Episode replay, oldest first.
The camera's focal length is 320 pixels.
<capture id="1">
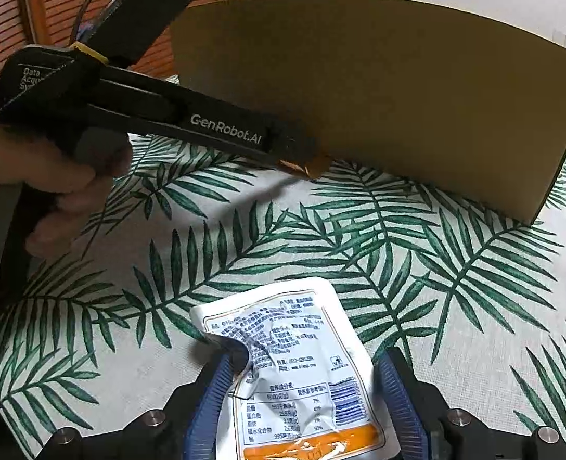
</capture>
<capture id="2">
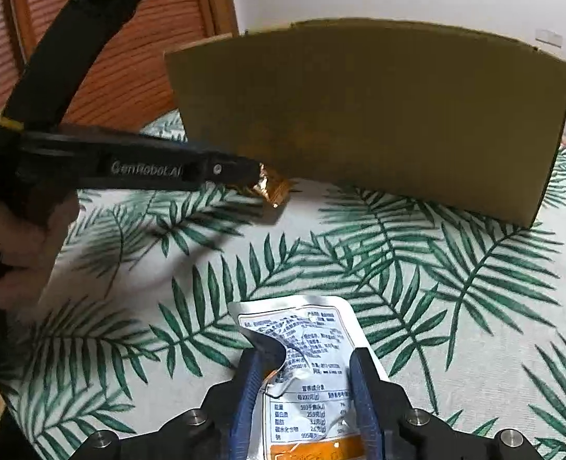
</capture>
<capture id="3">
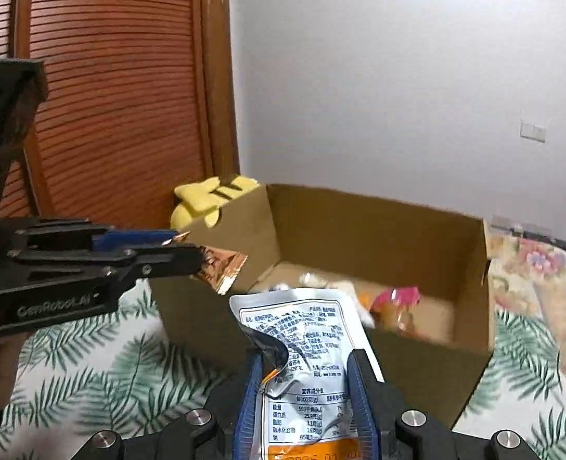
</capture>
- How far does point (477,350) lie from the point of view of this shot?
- 6.0 inches
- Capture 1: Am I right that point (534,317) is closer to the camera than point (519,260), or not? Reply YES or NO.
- YES
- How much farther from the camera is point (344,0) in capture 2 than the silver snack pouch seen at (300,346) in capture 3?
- 55.4 inches
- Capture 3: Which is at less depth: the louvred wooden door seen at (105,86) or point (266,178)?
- The louvred wooden door seen at (105,86)
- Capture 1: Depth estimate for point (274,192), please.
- 8.0 inches
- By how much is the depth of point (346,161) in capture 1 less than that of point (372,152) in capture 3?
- 66.3 inches
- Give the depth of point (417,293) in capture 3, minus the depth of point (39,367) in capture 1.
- 9.0 inches
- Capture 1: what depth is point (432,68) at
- 6.0 inches
